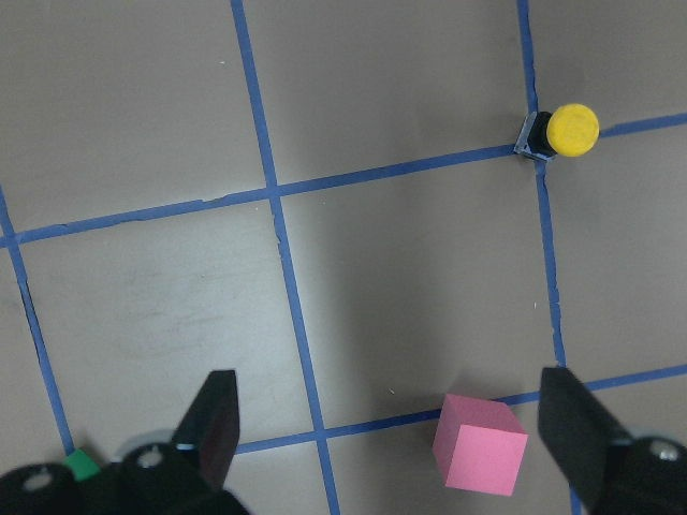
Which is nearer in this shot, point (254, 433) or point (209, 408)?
point (209, 408)

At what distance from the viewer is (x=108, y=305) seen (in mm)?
457

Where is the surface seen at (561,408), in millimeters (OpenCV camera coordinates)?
(54, 39, 128)

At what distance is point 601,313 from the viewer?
47.2 cm

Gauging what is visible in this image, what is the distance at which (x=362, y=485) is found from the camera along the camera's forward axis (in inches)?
19.42

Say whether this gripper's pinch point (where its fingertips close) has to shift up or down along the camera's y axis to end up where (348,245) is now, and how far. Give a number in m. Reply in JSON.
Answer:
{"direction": "up", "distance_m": 0.048}

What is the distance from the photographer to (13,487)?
0.294 ft

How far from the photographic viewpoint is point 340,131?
0.438 meters

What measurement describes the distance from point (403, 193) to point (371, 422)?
0.220 metres

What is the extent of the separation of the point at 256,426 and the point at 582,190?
14.73 inches

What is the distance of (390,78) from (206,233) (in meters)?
0.211

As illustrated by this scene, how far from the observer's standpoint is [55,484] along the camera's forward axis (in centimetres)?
9.1

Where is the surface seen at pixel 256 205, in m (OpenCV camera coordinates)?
(-0.086, -0.045, 0.446)

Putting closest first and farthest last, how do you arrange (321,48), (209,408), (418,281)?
(209,408), (321,48), (418,281)

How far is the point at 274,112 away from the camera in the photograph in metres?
0.434

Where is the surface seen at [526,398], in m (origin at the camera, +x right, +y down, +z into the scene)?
(0.168, 0.137, 0.483)

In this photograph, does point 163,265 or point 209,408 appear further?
point 163,265

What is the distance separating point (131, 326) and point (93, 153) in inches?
6.19

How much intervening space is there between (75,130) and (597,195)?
1.522 ft

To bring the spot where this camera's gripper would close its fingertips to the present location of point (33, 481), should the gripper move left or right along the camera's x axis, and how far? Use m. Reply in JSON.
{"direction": "left", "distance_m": 0.069}

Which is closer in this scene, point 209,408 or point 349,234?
point 209,408

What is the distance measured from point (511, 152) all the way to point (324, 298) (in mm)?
213

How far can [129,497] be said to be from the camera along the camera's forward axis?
89 millimetres

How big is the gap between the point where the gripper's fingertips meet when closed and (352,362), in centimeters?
32.0

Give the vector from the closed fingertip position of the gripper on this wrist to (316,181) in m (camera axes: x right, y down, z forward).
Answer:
(-0.043, -0.104, 0.286)

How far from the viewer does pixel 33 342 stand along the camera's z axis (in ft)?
1.510

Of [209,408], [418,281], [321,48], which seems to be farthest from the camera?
[418,281]
